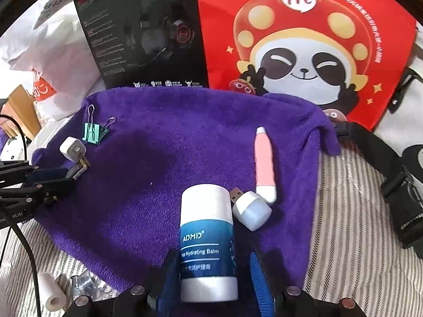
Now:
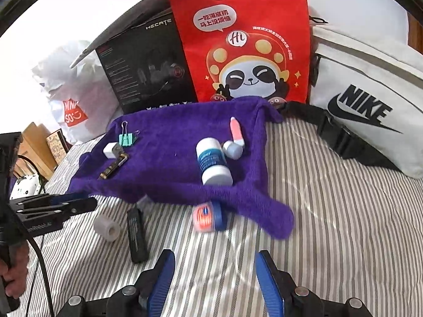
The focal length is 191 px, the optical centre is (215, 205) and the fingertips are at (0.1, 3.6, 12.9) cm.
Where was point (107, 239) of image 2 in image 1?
[49, 309]
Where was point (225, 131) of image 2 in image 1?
[244, 151]
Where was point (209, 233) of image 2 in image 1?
out of view
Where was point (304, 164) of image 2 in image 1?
[357, 252]
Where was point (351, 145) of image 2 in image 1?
[418, 228]
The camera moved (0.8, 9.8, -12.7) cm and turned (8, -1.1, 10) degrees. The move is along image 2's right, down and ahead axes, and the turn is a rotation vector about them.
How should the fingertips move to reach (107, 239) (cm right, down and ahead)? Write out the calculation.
Same point in image 1: (49, 309)
Lens distortion: too large to triangulate
Depth ≈ 22.6 cm
Right of the camera ≈ -14.7 cm
Down from the camera ≈ 4.5 cm
From the fingertips = (right, down, depth) - fingertips = (-14.7, 4.5, 22.6) - (0.1, 3.6, 12.9) = (-14.8, 0.9, 9.7) cm
Between the fingers? no
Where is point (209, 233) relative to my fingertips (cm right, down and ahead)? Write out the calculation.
Same point in image 1: out of view, so can't triangulate
Depth ≈ 21.8 cm
Right of the camera = (x - centre x) × depth / focal length = (209 - 215) × 21.8 / 191 = -0.7 cm
Down from the camera = (y - centre y) × depth / focal length = (233 - 205) × 21.8 / 191 = 3.2 cm
From the fingertips = (right, down, depth) - fingertips = (-0.7, 3.2, 21.8) - (0.1, 3.6, 12.9) = (-0.8, -0.4, 8.9) cm
Between the fingers? no
